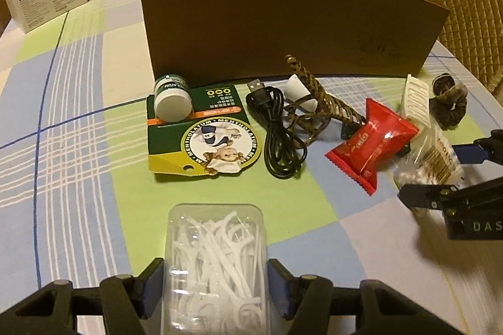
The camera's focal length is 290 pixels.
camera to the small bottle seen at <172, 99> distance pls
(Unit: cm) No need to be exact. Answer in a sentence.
The small bottle seen at <172, 99> sits 22 centimeters from the camera.
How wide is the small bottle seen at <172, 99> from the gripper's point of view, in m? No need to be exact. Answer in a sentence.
Side to side, the width of the small bottle seen at <172, 99> is about 0.03 meters.
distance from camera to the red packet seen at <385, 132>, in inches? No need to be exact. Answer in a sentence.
The depth of the red packet seen at <385, 132> is 7 inches.
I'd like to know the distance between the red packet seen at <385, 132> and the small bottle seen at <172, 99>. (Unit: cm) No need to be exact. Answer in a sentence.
distance from the red packet seen at <385, 132> to the small bottle seen at <172, 99> is roughly 17 centimeters
